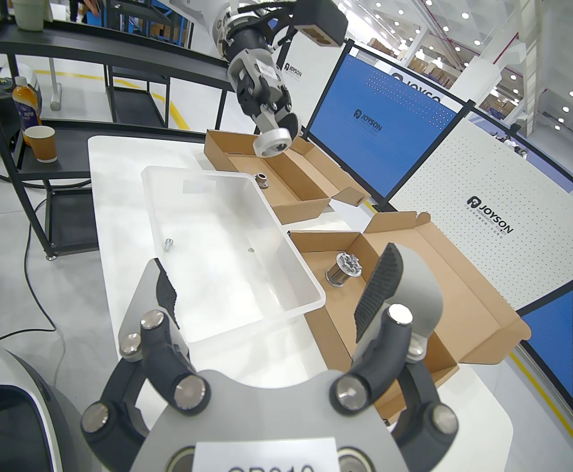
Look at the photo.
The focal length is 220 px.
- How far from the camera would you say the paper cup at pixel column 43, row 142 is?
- Approx. 0.584 m.
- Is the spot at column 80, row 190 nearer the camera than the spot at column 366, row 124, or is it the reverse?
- The spot at column 80, row 190.
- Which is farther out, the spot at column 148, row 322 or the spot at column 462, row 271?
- The spot at column 462, row 271.
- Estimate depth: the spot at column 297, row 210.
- Approx. 0.527 m.
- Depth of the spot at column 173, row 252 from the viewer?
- Approx. 0.355 m.
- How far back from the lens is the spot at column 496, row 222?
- Approx. 1.530 m.
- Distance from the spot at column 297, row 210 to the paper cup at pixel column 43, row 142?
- Approx. 0.764 m.
